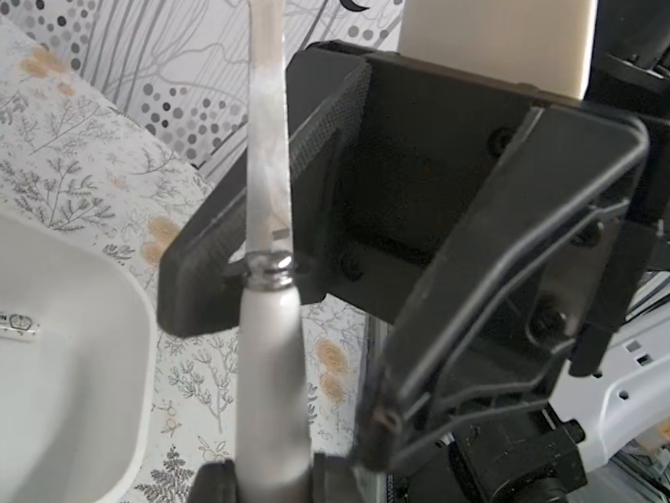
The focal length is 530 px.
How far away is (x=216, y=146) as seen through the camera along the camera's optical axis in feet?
2.241

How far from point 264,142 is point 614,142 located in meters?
0.070

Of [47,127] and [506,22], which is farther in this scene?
[47,127]

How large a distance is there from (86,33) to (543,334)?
683mm

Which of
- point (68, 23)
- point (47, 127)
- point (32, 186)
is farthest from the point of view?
point (68, 23)

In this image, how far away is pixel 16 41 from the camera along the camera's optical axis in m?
0.550

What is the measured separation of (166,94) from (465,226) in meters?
0.640

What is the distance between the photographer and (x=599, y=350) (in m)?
0.150

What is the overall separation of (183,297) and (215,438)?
1.090 ft

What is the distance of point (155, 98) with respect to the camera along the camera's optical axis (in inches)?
25.95

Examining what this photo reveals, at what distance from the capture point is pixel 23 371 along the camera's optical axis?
1.038 ft

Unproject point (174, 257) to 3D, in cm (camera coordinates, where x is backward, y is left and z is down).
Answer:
(-8.9, 2.8, 0.1)

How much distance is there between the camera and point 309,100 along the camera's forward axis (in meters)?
0.122

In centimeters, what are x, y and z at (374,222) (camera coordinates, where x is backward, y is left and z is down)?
(-15.5, -1.1, -0.8)

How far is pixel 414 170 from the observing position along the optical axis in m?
0.142

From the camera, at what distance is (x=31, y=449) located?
294 mm

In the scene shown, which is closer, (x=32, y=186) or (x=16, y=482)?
(x=16, y=482)
